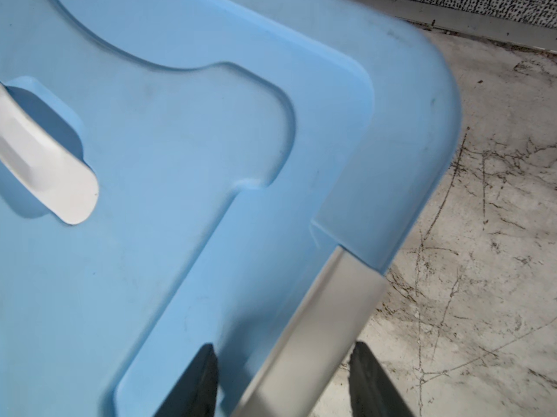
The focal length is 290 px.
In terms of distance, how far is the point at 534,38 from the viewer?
0.836 ft

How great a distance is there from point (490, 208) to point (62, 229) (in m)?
0.29

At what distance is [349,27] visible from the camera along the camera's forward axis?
0.323 ft

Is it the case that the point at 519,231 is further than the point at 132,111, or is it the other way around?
the point at 519,231

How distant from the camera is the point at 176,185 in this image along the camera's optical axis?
114mm

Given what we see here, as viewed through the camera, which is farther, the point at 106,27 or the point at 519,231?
the point at 519,231

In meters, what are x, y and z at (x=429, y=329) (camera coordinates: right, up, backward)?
(0.121, -0.090, -0.235)

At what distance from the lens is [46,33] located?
14.8cm

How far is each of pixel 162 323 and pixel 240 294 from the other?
0.03 metres

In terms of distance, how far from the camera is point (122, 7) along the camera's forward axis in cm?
13.4

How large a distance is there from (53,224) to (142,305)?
0.06 metres

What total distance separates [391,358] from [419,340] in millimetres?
26

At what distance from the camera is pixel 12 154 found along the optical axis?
137 millimetres

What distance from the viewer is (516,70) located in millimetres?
244

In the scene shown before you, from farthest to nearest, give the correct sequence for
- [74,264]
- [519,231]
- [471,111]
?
[471,111] > [519,231] > [74,264]

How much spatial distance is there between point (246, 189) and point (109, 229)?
6.1cm

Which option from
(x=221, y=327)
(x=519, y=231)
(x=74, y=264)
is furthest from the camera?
(x=519, y=231)

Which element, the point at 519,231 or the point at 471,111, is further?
the point at 471,111

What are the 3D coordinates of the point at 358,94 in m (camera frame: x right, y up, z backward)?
(0.027, 0.037, -0.098)

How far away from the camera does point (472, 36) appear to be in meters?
0.27

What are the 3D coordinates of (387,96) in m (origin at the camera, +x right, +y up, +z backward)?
(0.035, 0.034, -0.092)

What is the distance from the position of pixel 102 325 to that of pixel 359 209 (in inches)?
4.13

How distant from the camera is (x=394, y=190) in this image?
8.7cm
